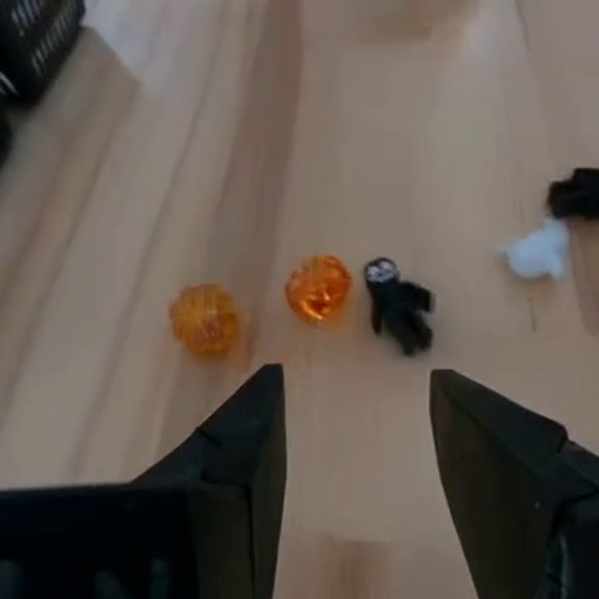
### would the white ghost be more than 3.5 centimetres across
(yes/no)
no

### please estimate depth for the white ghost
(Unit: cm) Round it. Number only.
17

